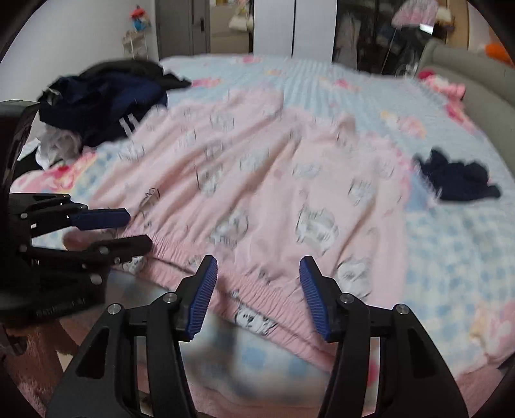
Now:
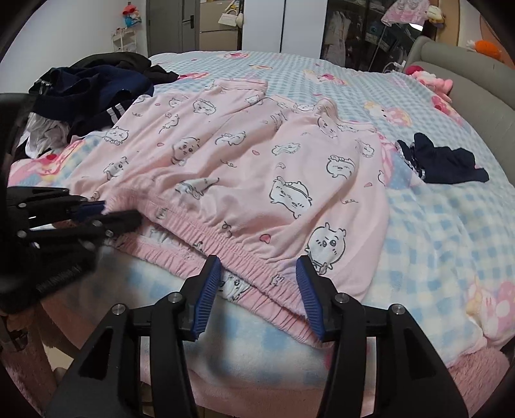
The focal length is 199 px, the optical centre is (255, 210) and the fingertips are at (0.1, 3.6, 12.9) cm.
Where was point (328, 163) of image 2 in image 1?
[349, 187]
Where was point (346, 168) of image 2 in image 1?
[366, 192]
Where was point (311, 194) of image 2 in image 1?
[334, 224]
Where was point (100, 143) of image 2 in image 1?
[115, 161]
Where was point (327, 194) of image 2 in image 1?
[350, 225]
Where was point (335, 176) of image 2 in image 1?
[356, 202]
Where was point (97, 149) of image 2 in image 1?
[111, 167]
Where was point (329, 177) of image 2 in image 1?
[350, 203]
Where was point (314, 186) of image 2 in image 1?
[337, 215]
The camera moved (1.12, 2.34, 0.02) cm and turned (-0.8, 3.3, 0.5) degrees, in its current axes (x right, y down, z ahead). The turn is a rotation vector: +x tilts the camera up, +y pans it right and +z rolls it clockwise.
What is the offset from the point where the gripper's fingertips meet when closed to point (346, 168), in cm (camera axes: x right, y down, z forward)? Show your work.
Match in image 1: (366, 192)
Lens distortion: too large to triangulate
Depth: about 17.8 cm
Right of the camera: about 8.9 cm
Down from the camera: about -4.1 cm
Offset = (right, down, depth) - fingertips = (8.9, -4.1, 17.8) - (0.1, 3.6, 12.9) = (8.8, -7.7, 4.9) cm
Between the fingers? no
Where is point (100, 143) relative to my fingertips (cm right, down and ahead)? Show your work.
Match in image 1: (115, 161)
Lens distortion: too large to triangulate
Depth: about 20.1 cm
Right of the camera: about -21.5 cm
Down from the camera: about -9.2 cm
Offset = (right, down, depth) - fingertips = (-21.5, -9.2, 20.1) - (0.1, 3.6, 12.9) = (-21.6, -12.8, 7.2) cm
Between the fingers? no
